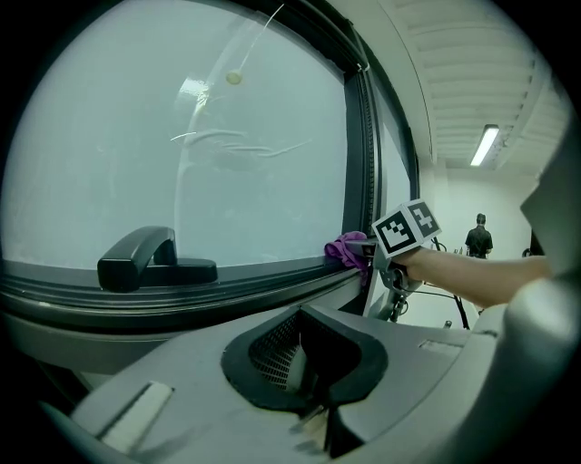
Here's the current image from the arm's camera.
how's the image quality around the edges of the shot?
it's dark in the corners and blurry near the edges, with strong fisheye distortion.
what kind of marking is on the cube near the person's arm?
black and white square tag patterns
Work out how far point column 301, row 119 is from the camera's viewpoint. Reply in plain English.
Approximately 25.3 cm.
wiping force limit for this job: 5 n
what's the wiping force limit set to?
5 n
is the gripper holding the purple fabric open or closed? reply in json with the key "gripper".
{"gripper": "closed"}
